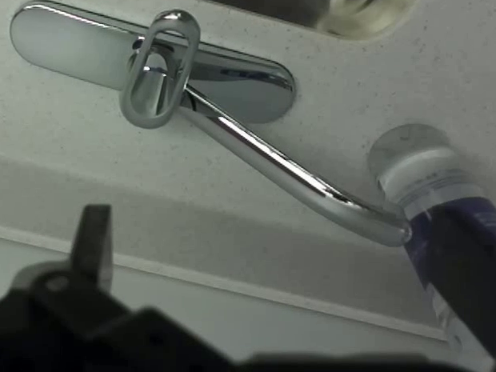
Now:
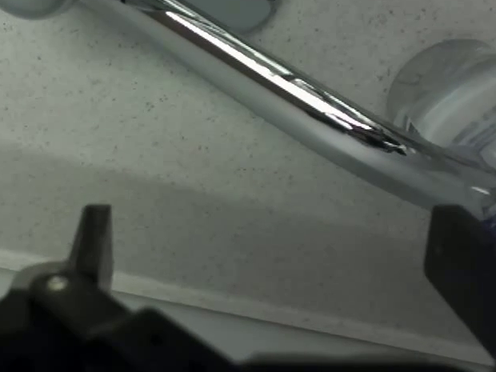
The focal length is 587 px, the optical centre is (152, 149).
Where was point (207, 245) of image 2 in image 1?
[245, 254]
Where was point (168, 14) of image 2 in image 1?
[220, 118]
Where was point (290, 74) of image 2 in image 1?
[290, 159]
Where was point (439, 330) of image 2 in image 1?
[400, 314]
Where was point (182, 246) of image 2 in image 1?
[229, 255]
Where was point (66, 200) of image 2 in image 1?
[154, 223]
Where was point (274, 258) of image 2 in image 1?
[290, 263]
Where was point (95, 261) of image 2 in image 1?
on the gripper
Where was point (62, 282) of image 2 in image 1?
on the gripper
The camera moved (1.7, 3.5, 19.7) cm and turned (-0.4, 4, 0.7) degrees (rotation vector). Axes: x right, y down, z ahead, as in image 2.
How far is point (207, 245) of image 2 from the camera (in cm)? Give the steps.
Match in image 1: (245, 254)
Lens distortion: small
With the camera's turn undone = (245, 254) rotated by (0.4, -4, -0.7) degrees = (205, 248)
Shift in y = 248 − 245 = 3 px, too small to triangulate
Depth by eye ≈ 35.7 cm
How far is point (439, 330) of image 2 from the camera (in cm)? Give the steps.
Match in image 1: (400, 314)
Lens distortion: small
With the camera's turn undone = (400, 314) rotated by (0.4, -4, -0.7) degrees = (354, 303)
Shift in x = 354 − 439 = -85 px
Pixels from centre = 354 − 152 = 202 px
Depth = (focal length × move right − pixels from centre × move ahead) / shift = (587 × 1.7 − 202 × 19.7) / (-85) = (997.9 − 3979.4) / (-85) = -2981.5 / (-85) = 35.1 cm
